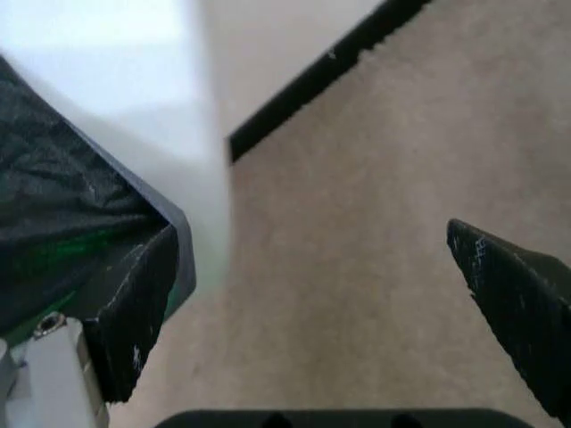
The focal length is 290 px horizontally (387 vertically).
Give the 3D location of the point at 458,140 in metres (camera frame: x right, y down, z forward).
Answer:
(0.245, -0.078, 0.396)

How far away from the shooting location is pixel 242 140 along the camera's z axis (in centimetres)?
62.1

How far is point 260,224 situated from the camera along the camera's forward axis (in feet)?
1.857

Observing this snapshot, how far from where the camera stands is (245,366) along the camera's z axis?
1.598 feet

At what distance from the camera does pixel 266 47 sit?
1.623 feet

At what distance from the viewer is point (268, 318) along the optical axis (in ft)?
1.604

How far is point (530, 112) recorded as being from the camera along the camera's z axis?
0.356 metres

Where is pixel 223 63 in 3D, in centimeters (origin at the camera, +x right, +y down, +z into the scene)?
(-9.9, -19.7, 49.8)

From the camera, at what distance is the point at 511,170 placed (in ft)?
1.145

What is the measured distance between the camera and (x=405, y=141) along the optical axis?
1.448 feet

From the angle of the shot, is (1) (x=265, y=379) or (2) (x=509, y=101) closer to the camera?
(2) (x=509, y=101)

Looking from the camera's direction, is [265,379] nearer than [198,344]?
Yes

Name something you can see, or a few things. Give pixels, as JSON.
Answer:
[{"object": "bin", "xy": [201, 222]}, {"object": "bag", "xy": [63, 222]}]

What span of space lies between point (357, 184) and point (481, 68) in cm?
21.1

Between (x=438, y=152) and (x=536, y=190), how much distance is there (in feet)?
0.378

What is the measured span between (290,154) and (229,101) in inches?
5.49

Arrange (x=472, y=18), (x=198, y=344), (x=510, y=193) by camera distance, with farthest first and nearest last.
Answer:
(x=198, y=344) > (x=472, y=18) > (x=510, y=193)

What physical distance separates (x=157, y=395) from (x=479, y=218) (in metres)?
0.610
